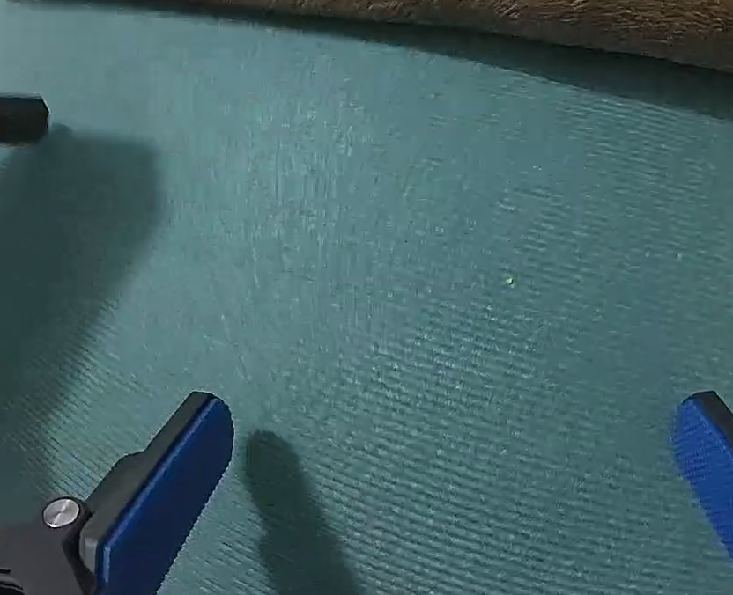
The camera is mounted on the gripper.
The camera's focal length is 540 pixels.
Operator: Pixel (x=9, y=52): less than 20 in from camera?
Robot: Yes
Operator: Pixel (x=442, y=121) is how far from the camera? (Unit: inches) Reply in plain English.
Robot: Pixel (x=442, y=121) appears at a camera distance of 5.6 in.
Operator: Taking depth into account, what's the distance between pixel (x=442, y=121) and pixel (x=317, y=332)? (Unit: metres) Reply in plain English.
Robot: The vector from pixel (x=442, y=121) to pixel (x=317, y=332) has a length of 0.067 m.
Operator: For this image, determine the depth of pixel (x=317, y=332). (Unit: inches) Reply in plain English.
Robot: Pixel (x=317, y=332) sits 5.1 in from the camera.
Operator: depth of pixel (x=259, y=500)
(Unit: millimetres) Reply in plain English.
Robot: Pixel (x=259, y=500) sits 118 mm from the camera.
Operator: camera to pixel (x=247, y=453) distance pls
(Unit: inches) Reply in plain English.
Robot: Pixel (x=247, y=453) lies at roughly 4.8 in from the camera.
